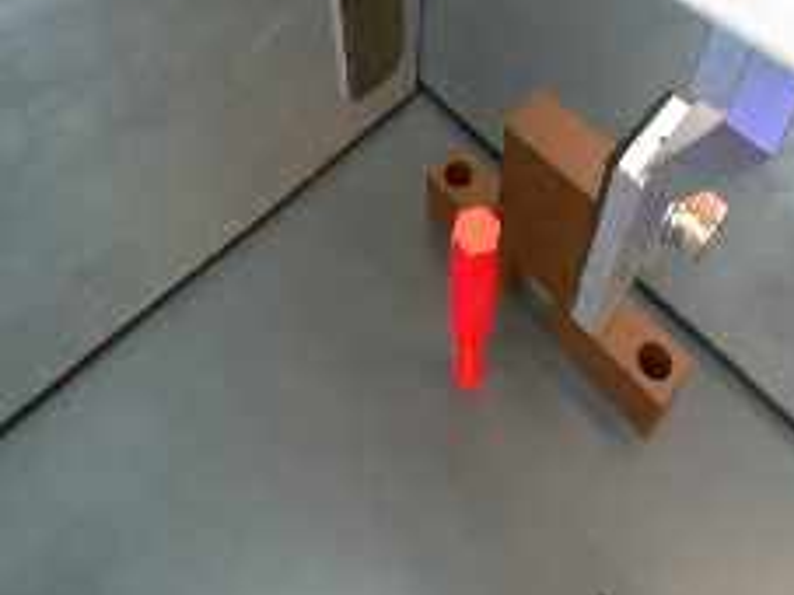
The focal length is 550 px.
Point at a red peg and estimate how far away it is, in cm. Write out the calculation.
Pixel: (473, 302)
Opposite edges: (450, 295), (495, 299)
Apparent size = √((495 - 450)² + (299 - 295)²) = 45 px
True size ≈ 2.2 cm
Distance = focal length × true size / apparent size = 550 × 2.2 / 45 = 26.9 cm
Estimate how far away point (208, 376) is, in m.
0.33
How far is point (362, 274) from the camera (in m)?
0.36
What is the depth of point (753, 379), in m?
0.32
